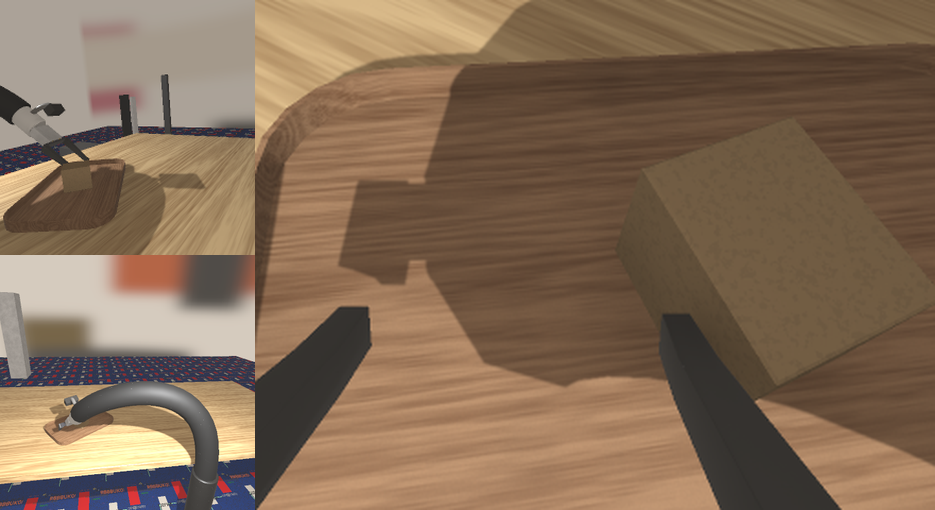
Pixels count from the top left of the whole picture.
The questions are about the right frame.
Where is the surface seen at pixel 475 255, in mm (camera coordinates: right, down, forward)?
(-42, 0, 185)

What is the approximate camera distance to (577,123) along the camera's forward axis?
215 mm

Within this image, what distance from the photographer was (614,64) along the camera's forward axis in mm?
214

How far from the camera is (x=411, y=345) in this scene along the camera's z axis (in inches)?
6.65

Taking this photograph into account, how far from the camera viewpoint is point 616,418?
0.549ft

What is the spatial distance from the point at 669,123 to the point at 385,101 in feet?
0.386

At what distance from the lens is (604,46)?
0.790 ft

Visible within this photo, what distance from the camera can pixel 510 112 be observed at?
0.214 m

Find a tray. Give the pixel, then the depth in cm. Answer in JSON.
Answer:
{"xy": [561, 394], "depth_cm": 16.8}

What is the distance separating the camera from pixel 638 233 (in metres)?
0.165

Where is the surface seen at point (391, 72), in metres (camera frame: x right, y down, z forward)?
(-0.079, -0.071, 0.197)

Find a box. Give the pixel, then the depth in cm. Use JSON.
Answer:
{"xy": [768, 255], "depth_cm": 13.7}

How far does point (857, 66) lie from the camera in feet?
0.794

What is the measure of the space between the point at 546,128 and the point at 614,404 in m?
0.108
